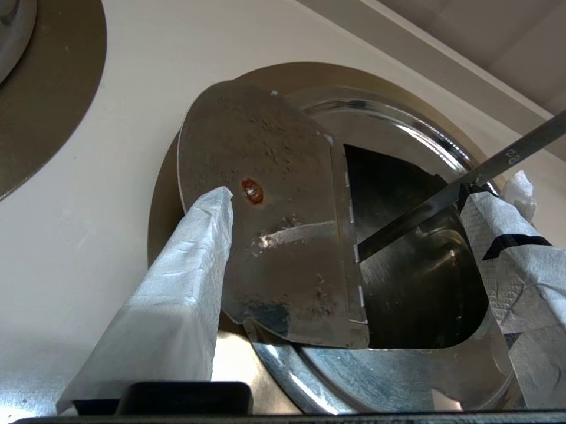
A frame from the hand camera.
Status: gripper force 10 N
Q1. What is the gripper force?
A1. The gripper force is 10 N.

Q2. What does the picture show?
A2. A round metal container set in a pale counter, with its hinged lid flap raised and a dark handle sticking out of it.

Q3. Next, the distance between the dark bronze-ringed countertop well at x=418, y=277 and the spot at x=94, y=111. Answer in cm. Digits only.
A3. 21.9

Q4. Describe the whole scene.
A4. A pale countertop holds a round, shiny metal container with a bronze-coloured ring around it and a hinged flap standing open. A long dark handle reaches into the opening, and gripper fingers wrapped in white material come in from both sides. Part of another bronze ring shows at the top left.

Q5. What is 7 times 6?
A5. 7 times 6 is 42.

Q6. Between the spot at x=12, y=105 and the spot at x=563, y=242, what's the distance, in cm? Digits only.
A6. 44.2

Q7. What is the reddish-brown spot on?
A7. The raised metal lid flap.

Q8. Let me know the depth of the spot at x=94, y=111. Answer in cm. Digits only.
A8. 21.6

